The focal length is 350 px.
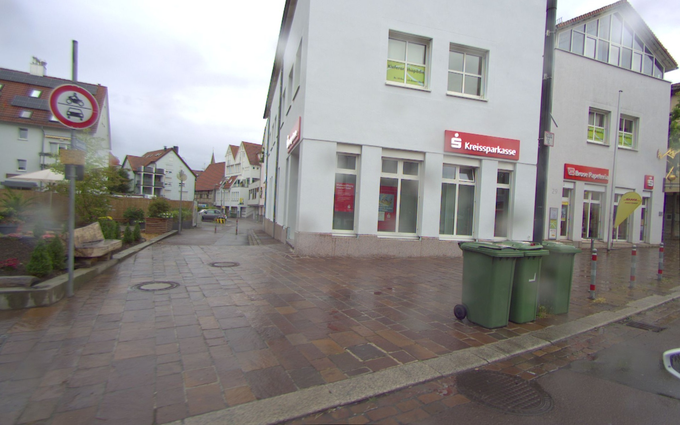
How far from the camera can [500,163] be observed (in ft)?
39.4

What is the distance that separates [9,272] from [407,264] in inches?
359

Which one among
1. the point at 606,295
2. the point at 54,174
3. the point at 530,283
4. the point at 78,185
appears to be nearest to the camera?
the point at 530,283

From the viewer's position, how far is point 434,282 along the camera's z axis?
11193 mm

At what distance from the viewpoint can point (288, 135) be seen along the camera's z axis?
12028mm

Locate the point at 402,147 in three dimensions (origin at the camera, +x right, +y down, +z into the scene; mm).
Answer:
(1861, -2030, 10849)

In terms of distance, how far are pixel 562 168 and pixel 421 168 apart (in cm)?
896

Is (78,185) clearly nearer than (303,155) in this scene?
No

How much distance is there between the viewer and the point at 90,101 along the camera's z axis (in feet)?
16.9

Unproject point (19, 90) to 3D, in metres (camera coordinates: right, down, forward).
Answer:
(-4.20, -1.55, 4.52)

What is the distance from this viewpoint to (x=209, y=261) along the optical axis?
27.0 feet

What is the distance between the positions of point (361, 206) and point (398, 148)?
84.5 inches

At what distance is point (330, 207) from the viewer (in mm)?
10350

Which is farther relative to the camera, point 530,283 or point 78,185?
point 78,185

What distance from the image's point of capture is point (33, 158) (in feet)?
109

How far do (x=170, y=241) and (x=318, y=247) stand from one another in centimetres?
548

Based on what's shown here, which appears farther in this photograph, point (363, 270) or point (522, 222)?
point (522, 222)

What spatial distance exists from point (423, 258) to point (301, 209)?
13.7 feet

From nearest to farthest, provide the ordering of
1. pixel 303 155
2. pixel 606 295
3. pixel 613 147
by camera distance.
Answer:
1. pixel 606 295
2. pixel 303 155
3. pixel 613 147

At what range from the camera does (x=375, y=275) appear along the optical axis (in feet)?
35.3

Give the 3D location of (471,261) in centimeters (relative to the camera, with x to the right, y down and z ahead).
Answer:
(175, 60, 470)

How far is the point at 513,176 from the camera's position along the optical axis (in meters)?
12.1

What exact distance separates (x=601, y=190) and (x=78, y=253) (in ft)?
67.7
